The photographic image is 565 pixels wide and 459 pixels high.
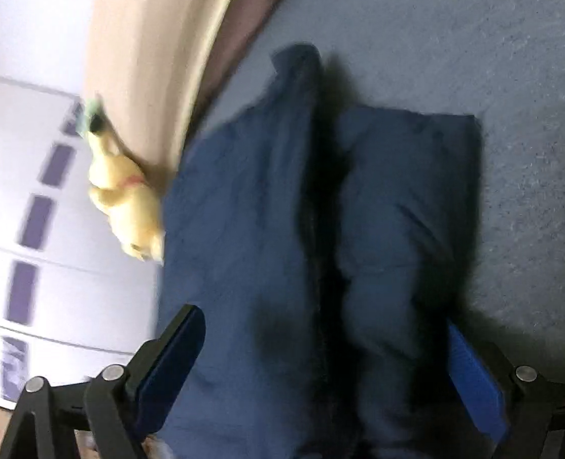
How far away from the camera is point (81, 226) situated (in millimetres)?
1445

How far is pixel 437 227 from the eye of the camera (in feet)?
0.35

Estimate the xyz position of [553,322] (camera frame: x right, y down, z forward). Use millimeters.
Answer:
(86, 32, 69)

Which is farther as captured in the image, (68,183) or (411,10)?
(68,183)

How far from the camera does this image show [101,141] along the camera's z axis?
0.71 m

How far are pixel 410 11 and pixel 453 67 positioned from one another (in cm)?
7.1

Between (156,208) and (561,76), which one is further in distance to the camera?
(156,208)

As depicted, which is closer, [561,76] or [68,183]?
[561,76]

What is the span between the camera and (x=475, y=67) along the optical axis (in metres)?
0.11

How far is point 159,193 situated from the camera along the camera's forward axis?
910 mm

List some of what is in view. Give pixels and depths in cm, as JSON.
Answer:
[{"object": "plush toy", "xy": [128, 203], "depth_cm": 70.3}]

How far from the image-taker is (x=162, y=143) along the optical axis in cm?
72.6

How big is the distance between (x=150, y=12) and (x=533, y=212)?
24.45 inches

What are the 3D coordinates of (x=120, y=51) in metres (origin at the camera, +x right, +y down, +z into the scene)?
(-0.369, -0.381, 0.535)

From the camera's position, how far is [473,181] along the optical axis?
0.11 metres

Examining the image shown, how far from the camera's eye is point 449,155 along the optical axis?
4.39 inches

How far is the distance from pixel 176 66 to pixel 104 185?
1.159 ft

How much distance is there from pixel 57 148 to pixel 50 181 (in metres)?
0.24
